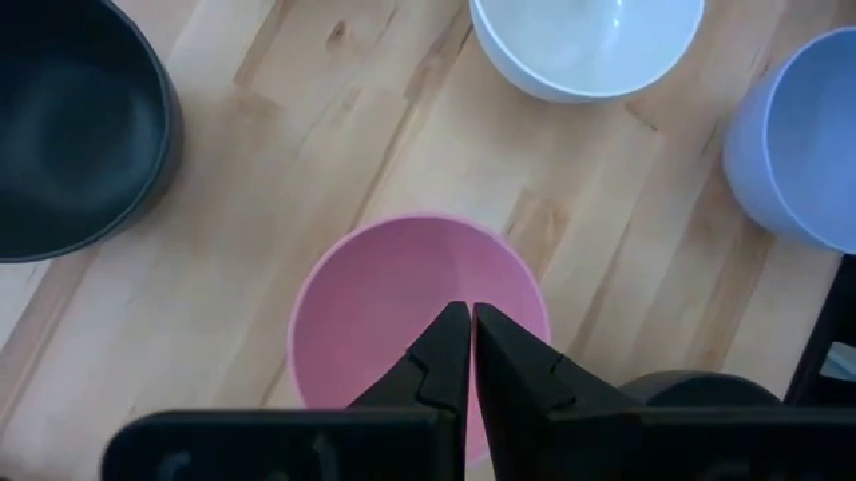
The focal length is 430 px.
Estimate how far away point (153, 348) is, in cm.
29.3
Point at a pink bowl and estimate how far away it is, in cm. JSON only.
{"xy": [389, 307], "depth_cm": 30.9}
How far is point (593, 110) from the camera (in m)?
0.33
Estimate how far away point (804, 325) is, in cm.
35.5
